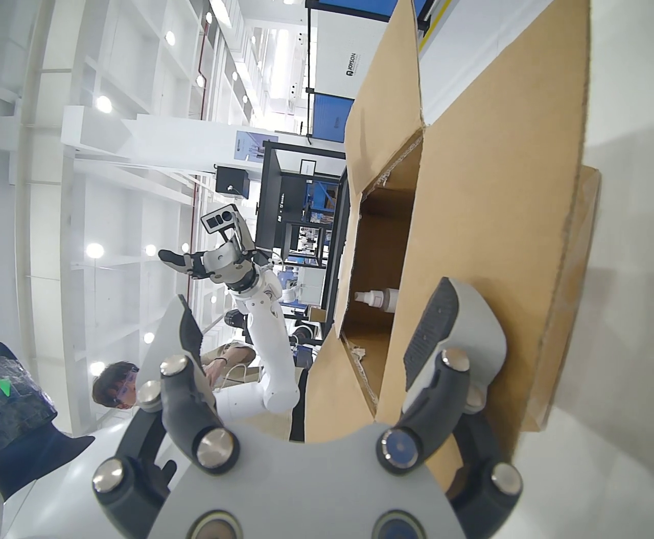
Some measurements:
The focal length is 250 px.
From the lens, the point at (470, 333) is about 7.7 cm away.
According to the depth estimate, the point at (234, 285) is 45.1 cm from the camera.
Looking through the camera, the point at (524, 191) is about 9.4 cm away.
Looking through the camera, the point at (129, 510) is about 5.1 cm away.
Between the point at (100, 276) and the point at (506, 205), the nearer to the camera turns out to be the point at (506, 205).
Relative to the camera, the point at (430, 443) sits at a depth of 6.0 cm.
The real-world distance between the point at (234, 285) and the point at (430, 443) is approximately 43.2 cm.
